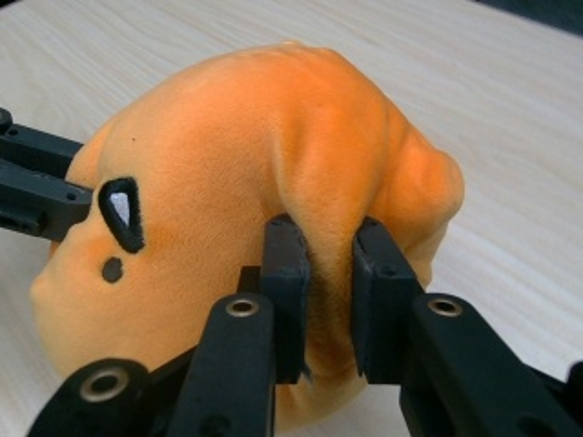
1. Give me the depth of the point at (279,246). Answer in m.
0.078
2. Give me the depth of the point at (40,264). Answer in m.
0.234
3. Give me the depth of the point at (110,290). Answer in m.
0.095
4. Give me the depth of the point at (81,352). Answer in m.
0.100
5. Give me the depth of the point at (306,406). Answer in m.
0.094
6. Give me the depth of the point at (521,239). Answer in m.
0.233
